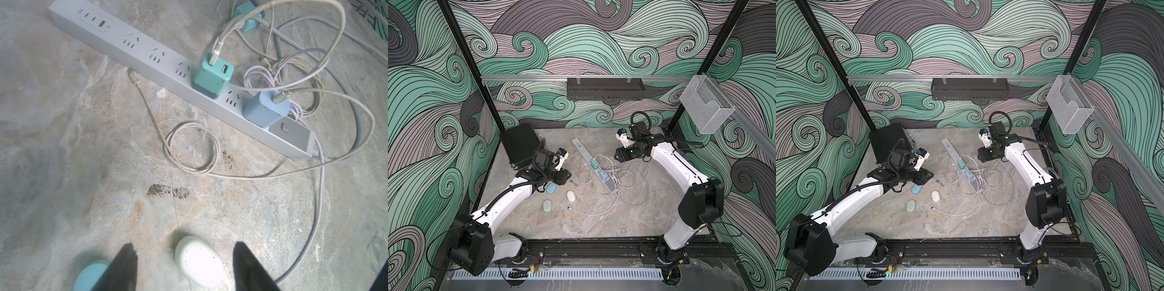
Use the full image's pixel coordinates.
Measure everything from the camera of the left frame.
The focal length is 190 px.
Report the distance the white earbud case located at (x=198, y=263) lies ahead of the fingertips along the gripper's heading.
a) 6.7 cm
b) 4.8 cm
a
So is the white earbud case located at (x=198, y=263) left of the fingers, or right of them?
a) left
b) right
b
